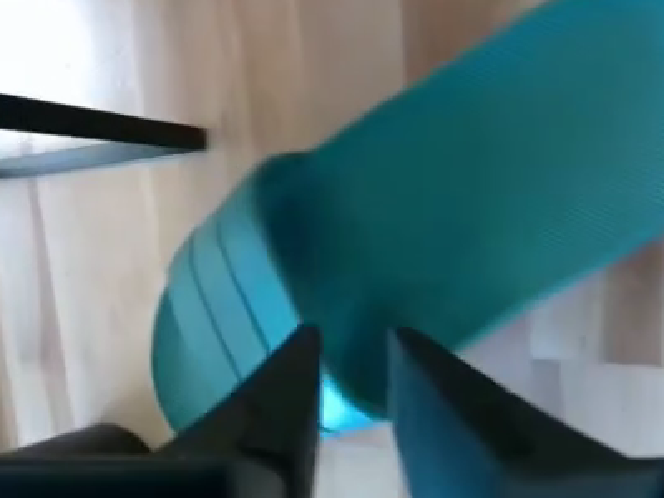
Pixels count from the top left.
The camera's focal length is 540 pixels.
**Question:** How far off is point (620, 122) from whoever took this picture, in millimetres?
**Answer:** 158

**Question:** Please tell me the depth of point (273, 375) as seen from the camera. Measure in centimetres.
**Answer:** 7.8

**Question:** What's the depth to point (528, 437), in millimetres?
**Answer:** 62

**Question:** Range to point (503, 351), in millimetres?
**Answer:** 212

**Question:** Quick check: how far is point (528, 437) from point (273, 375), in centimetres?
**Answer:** 3.5

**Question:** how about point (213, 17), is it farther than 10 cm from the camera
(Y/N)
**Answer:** Y

